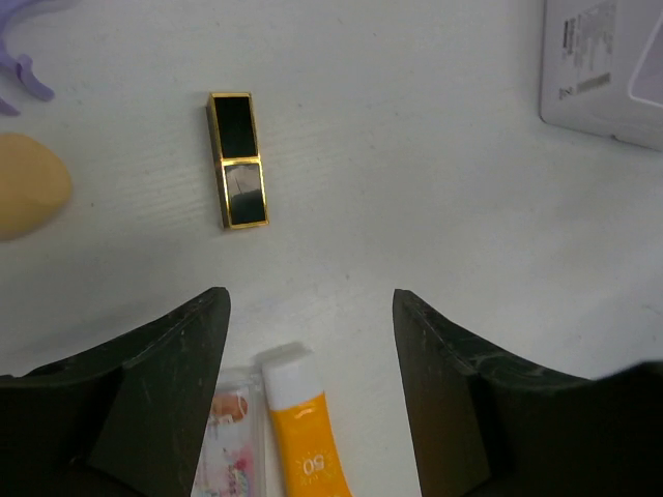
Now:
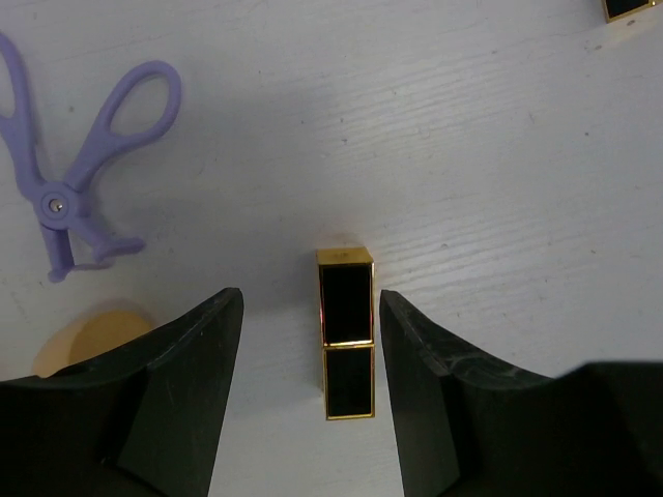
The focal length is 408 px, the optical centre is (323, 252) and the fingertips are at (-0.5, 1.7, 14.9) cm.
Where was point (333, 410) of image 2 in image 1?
[233, 219]
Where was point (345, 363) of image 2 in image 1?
[239, 176]
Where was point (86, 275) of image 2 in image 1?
out of view
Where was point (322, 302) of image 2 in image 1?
[217, 125]
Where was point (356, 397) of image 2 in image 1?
[252, 205]
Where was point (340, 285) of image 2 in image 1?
[229, 110]
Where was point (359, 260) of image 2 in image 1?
[243, 95]
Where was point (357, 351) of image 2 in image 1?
[247, 166]
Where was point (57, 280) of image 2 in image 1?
out of view
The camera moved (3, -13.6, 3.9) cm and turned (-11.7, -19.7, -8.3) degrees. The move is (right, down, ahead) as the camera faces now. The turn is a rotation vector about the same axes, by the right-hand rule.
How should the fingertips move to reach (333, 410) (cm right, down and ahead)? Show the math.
In image 1: (233, 219)
Lens distortion: small
With the camera's turn undone = (233, 219) rotated by (11.7, 19.7, 8.3) degrees = (386, 130)
Parallax in y = 130 - 410 = -280 px
Pixels from centre = 130 - 252 = -122 px
Depth = (focal length * move down - pixels from centre * move ahead) / parallax = (408 * (-13.6) - (-122) * 3.9) / (-280) = (-5548.8 - (-475.8)) / (-280) = -5073 / (-280) = 18.1 cm
Right of the camera = (x - centre x) * depth / focal length = (333 - 323) * 18.1 / 408 = 0.4 cm
Down from the camera = (y - centre y) * depth / focal length = (410 - 252) * 18.1 / 408 = 7.0 cm
From the fingertips = (right, down, depth) - fingertips = (0.4, 7.0, 18.1) - (-0.5, 1.7, 14.9) = (0.9, 5.3, 3.2) cm
Between the fingers? no
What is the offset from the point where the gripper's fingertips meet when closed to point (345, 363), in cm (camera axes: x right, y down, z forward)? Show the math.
In image 1: (239, 176)
Lens distortion: small
With the camera's turn undone = (239, 176) rotated by (11.7, 19.7, 8.3) degrees = (399, 84)
Parallax in y = 84 - 363 = -279 px
Pixels from centre = 84 - 252 = -168 px
Depth = (focal length * move down - pixels from centre * move ahead) / parallax = (408 * (-13.6) - (-168) * 3.9) / (-279) = (-5548.8 - (-655.2)) / (-279) = -4893.6 / (-279) = 17.5 cm
Right of the camera = (x - centre x) * depth / focal length = (345 - 323) * 17.5 / 408 = 0.9 cm
Down from the camera = (y - centre y) * depth / focal length = (363 - 252) * 17.5 / 408 = 4.8 cm
From the fingertips = (right, down, depth) - fingertips = (0.9, 4.8, 17.5) - (-0.5, 1.7, 14.9) = (1.4, 3.1, 2.6) cm
Between the fingers? no
